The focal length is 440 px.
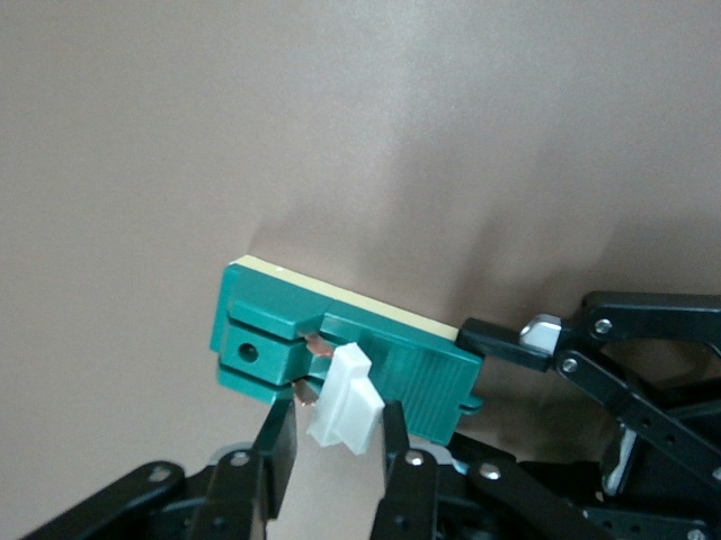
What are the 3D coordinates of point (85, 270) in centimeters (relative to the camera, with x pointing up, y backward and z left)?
(0.1, -23.5, 15.2)

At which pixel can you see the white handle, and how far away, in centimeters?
(341, 397), 16.1 centimeters

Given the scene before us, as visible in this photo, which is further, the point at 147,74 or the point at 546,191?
the point at 147,74

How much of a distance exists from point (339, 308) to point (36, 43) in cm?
19.8

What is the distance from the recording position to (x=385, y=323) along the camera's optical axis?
18.3 cm

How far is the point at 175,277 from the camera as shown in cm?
22.4

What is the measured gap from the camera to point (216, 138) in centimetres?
20.2

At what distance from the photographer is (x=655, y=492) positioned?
0.526ft

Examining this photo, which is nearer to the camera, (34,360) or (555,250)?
(555,250)

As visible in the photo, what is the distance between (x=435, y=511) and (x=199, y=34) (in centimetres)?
20.6

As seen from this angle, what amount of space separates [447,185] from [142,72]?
0.151 metres

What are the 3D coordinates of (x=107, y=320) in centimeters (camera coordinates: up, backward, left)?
(-2.7, -24.0, 14.2)

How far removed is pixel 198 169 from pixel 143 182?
3.2 centimetres

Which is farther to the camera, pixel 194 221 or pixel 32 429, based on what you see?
pixel 32 429

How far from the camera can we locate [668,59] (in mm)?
158

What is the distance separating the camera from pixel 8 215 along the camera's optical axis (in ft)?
0.782

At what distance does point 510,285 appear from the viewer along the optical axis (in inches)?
7.46

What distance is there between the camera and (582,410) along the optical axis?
0.196 metres
